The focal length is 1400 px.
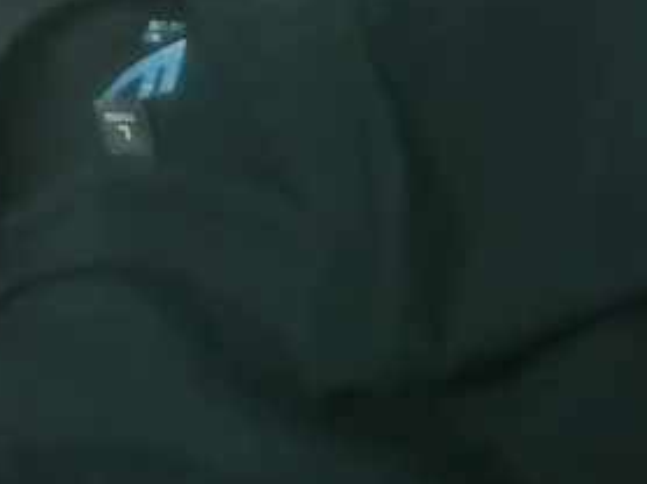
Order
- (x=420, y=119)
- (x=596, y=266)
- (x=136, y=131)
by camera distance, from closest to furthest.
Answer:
(x=596, y=266) < (x=420, y=119) < (x=136, y=131)

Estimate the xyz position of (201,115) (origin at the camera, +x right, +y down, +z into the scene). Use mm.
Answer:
(-32, -33, 370)

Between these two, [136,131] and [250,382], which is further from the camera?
[136,131]

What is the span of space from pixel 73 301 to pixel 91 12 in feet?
0.308

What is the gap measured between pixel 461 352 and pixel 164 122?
13.2 cm

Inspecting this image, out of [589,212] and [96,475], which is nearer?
[589,212]

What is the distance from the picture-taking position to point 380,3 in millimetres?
334

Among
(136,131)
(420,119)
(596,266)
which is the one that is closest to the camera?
(596,266)

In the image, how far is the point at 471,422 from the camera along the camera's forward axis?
0.915 ft

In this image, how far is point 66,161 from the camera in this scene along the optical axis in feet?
1.336

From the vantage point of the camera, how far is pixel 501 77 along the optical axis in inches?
11.91

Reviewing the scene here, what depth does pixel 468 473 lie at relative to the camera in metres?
0.272

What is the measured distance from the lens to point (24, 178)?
419 millimetres

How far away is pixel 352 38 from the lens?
13.24 inches

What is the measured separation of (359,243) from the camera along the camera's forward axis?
0.311 metres

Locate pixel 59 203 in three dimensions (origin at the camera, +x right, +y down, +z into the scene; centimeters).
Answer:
(-7.4, -1.1, 39.9)

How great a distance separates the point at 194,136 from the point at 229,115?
13 millimetres

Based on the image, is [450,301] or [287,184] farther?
[287,184]

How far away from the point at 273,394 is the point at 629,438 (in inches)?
3.55

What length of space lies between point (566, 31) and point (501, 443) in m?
0.087

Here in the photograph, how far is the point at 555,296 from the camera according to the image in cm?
27.1

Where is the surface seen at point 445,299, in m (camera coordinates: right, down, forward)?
(0.025, 0.012, 0.289)

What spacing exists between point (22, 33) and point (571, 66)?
0.205 metres
